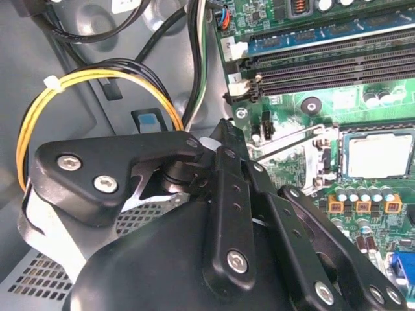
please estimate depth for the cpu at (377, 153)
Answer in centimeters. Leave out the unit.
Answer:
15.9
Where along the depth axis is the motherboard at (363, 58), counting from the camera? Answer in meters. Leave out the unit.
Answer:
0.132
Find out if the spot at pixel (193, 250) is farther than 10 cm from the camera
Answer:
No.
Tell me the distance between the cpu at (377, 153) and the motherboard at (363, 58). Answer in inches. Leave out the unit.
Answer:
2.5
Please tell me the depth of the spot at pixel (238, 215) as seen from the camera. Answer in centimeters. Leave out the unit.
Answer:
8.2
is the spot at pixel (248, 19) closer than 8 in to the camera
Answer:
Yes.
